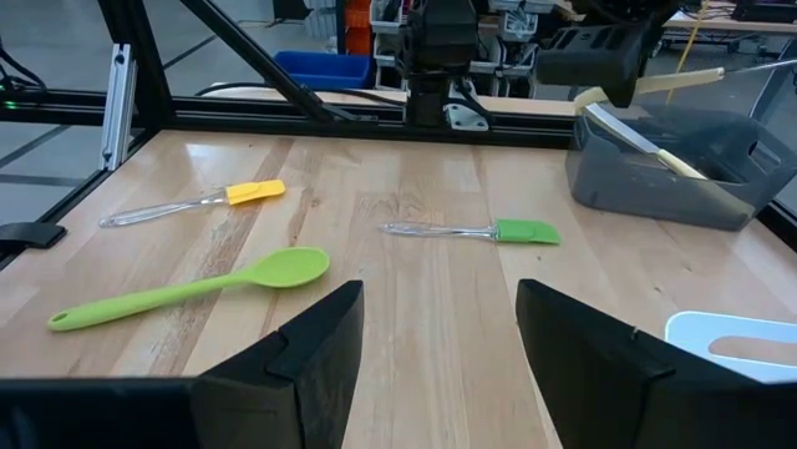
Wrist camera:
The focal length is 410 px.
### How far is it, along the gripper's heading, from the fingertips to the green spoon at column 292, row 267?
around 20.4 centimetres

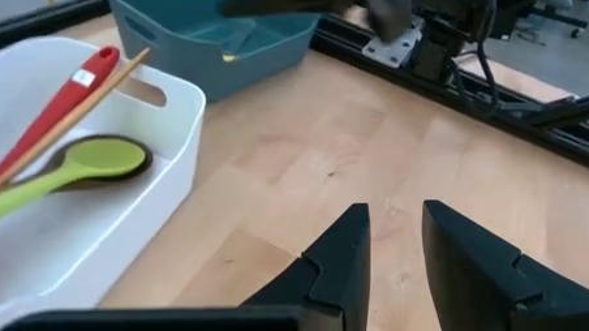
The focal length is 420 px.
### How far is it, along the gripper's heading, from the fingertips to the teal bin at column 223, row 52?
around 28.7 centimetres

